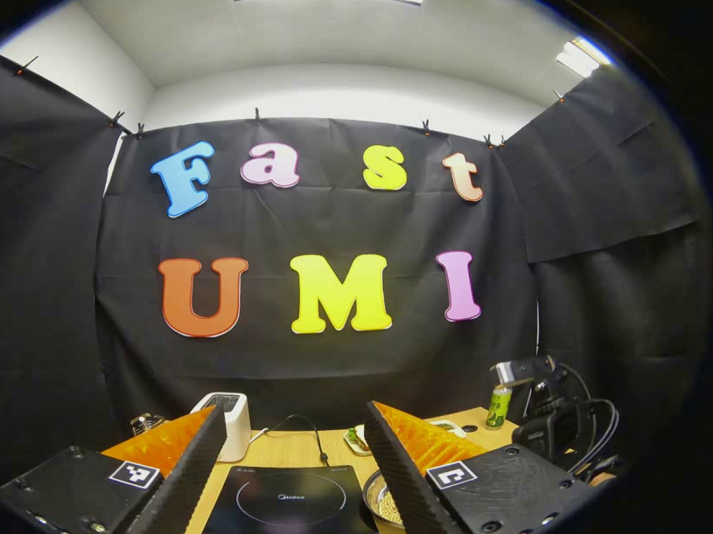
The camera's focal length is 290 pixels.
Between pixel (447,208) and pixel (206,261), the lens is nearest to pixel (206,261).
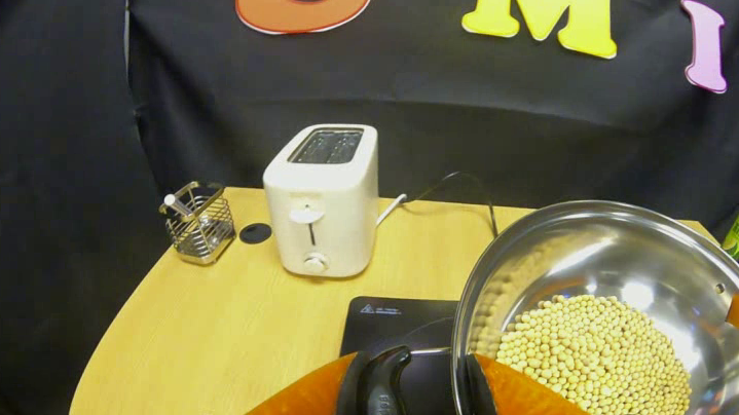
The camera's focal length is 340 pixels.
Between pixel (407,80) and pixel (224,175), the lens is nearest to pixel (407,80).
